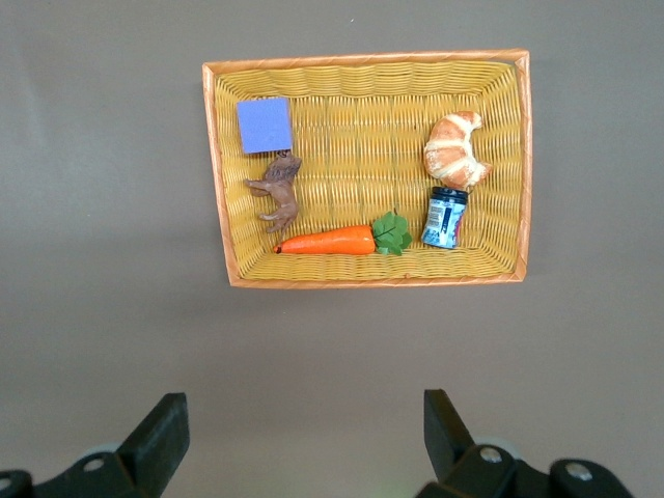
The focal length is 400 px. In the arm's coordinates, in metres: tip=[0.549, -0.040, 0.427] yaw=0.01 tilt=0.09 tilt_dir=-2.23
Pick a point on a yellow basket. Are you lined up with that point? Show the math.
Yellow basket: pixel (218, 188)
Spot straight below the gripper: (340, 239)
Error right in the image ~ -0.150 m
Error up in the image ~ 0.075 m
Image right, in the arm's axes = (cos(yaw), sin(yaw)) = (cos(0.01), sin(0.01)) = (1.000, 0.010)
Image up, in the arm's axes = (-sin(yaw), cos(yaw)) = (-0.010, 1.000)
Move = error right * image right + error up * image up = -0.150 * (1.000, 0.010) + 0.075 * (-0.010, 1.000) = (-0.151, 0.073) m
Target = tip + move = (0.549, -0.040) + (-0.151, 0.073) = (0.398, 0.033) m
Length of the move = sqrt((-0.151)**2 + 0.073**2) = 0.168 m
Lined up (within 0.02 m)? 0.168 >= 0.02, so no
